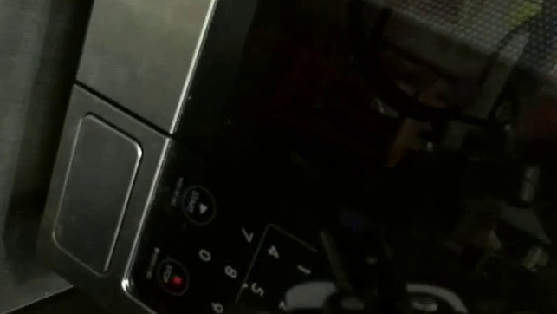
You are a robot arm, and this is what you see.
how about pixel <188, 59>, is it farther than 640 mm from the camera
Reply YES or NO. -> NO
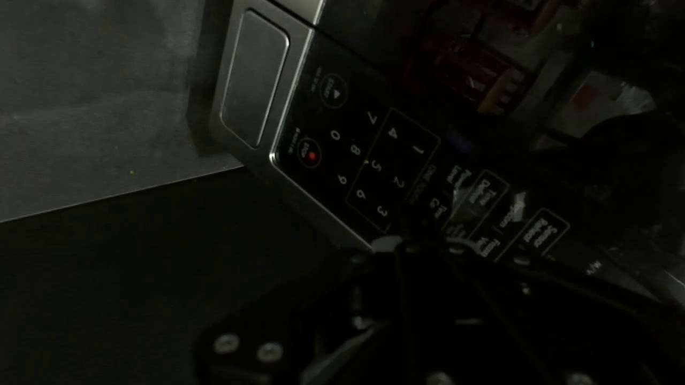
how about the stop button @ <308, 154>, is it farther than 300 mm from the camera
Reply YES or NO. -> NO
